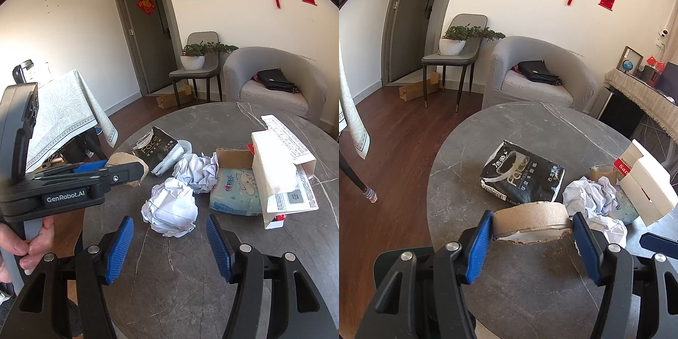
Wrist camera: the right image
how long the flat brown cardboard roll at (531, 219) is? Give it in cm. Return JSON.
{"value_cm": 5.2}
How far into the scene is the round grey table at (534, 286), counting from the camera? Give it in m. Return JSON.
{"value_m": 0.115}
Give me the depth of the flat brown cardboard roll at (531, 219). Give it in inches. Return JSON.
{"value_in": 3.9}
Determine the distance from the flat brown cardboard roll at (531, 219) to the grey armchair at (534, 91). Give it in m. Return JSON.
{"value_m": 1.001}
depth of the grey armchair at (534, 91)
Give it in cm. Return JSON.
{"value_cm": 95.4}
